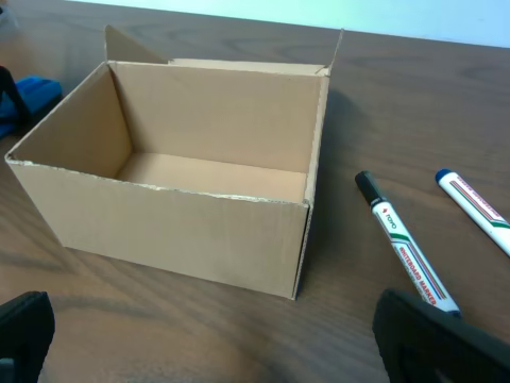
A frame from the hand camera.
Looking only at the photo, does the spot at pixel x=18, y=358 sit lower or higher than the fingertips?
lower

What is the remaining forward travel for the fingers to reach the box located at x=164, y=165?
249 millimeters

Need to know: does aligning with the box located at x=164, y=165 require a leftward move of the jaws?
yes

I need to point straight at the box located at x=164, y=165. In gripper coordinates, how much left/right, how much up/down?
left: 46 millimeters, then down: 49 millimeters

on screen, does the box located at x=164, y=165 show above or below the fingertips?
above

